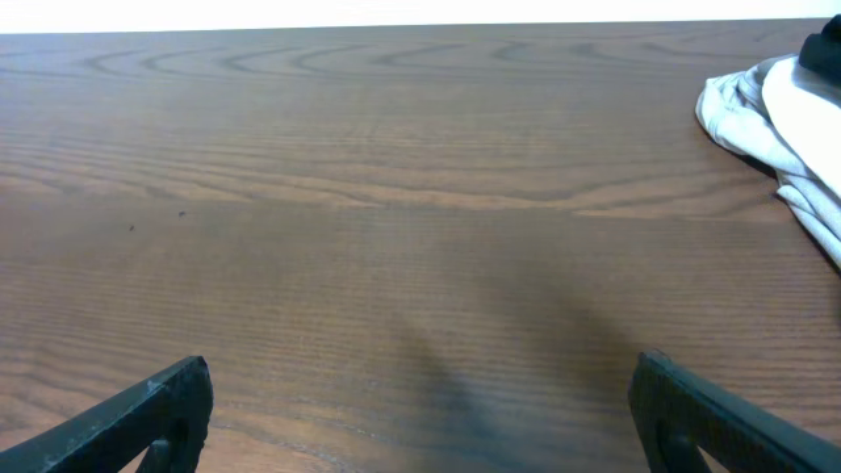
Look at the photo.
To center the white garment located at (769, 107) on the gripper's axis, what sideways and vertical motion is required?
right 10.5 inches, up 1.0 inches
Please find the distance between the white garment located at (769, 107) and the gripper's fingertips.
14.7 inches
